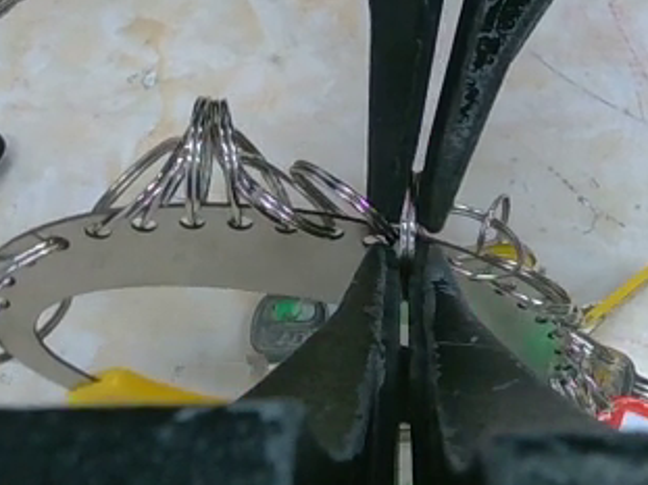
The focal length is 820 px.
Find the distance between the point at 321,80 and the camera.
Maybe 30.3 centimeters.
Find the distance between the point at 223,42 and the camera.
Maybe 32.1 centimeters.
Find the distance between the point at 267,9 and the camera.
Maybe 32.6 centimeters.
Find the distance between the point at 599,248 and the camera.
Maybe 25.1 centimeters.
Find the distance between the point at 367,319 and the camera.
Maybe 10.9 centimeters.
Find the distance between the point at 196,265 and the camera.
Maybe 15.3 centimeters.
